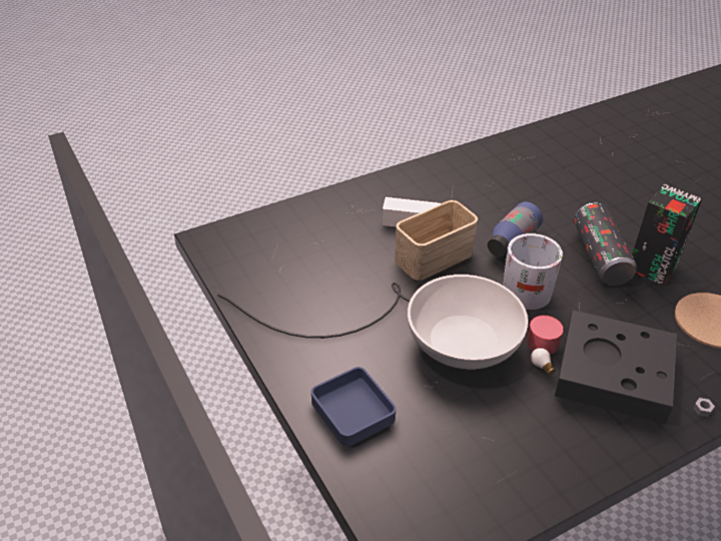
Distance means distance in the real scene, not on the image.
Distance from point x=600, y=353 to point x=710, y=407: 14.2 cm
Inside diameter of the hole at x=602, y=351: 4.7 cm
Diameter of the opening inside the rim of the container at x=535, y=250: 6.6 cm
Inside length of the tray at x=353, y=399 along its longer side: 8.1 cm
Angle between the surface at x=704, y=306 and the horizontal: 0°
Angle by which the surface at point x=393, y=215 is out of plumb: 0°
